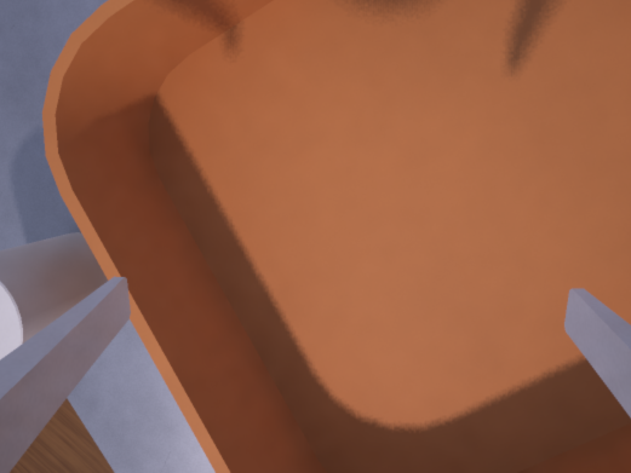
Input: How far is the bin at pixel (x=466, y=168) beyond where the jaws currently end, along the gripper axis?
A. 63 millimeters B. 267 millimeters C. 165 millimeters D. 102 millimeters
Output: D
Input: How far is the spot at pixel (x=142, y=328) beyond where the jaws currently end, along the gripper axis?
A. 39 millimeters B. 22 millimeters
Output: A
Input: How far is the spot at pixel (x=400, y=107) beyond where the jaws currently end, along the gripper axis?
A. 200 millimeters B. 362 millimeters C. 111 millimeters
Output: C
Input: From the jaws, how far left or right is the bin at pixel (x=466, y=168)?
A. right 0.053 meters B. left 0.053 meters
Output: A
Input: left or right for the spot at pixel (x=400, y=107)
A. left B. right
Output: B
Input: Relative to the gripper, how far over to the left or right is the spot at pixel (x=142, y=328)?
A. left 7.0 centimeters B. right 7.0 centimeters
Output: A
